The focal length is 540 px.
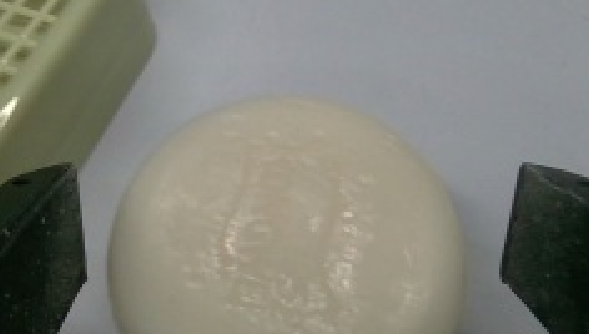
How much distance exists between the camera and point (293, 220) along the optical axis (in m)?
0.095

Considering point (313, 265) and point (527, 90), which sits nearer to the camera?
point (313, 265)

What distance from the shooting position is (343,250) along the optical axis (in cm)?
9.3

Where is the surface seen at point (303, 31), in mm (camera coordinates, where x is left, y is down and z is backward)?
(-2, -42, -169)

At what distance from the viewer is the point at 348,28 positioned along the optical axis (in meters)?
0.170

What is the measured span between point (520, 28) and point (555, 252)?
0.346 feet

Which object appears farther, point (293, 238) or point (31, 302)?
point (293, 238)

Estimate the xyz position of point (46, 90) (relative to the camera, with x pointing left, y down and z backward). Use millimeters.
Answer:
(55, -17, -117)

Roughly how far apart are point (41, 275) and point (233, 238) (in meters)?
0.032

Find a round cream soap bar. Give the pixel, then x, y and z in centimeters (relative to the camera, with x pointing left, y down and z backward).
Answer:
(288,277), at (0.1, 1.8, -9.0)

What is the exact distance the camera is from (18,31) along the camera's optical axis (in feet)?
0.484

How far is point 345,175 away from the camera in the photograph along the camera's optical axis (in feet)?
0.330

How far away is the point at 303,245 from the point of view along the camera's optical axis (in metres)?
0.093

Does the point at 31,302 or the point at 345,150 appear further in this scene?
the point at 345,150

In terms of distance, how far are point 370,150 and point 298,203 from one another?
0.059ft

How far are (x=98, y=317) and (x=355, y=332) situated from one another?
0.065 m

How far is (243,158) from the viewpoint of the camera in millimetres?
101

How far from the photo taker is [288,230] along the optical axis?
94 mm
